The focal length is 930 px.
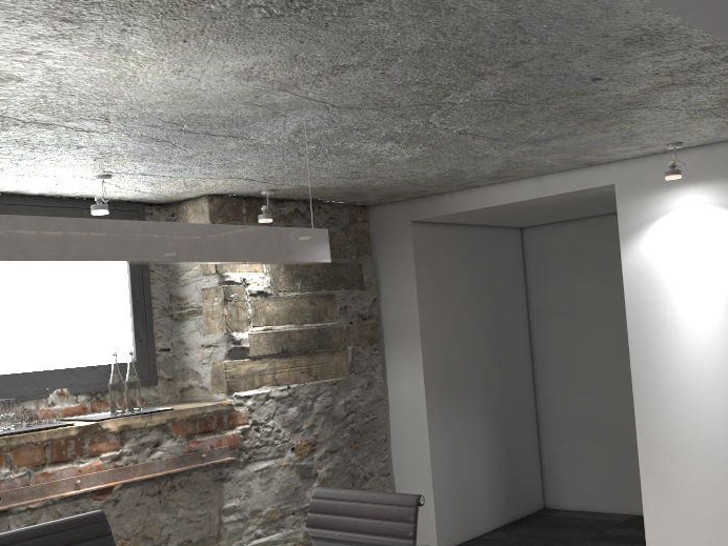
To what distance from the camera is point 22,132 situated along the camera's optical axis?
312cm

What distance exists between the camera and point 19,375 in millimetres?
4236

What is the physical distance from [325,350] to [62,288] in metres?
1.59

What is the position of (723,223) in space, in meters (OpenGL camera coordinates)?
(1.72, 0.24, -4.59)

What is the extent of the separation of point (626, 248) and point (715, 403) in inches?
34.8

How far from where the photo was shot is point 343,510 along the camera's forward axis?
10.6 feet

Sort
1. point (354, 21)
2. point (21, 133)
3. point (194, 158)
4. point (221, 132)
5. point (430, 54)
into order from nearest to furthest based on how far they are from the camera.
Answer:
point (354, 21) < point (430, 54) < point (21, 133) < point (221, 132) < point (194, 158)

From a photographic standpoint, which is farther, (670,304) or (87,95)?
(670,304)

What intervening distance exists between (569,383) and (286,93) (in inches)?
166

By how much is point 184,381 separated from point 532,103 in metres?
2.52

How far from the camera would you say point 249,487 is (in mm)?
4813

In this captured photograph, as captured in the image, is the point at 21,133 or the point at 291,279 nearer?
the point at 21,133

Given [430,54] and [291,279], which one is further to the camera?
[291,279]

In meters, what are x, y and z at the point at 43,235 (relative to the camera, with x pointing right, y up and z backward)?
(-0.79, 0.09, -2.27)

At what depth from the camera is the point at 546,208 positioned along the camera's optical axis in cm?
575

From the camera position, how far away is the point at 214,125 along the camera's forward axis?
3.28 metres

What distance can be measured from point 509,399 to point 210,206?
2698mm

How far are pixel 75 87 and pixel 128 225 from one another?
0.48 meters

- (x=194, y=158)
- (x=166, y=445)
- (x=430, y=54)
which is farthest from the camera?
(x=166, y=445)

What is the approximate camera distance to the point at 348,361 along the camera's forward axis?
5552mm

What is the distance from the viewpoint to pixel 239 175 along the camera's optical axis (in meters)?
4.35

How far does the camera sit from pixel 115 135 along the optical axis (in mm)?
3289

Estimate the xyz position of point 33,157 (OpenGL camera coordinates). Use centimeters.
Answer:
(-127, 45, -354)
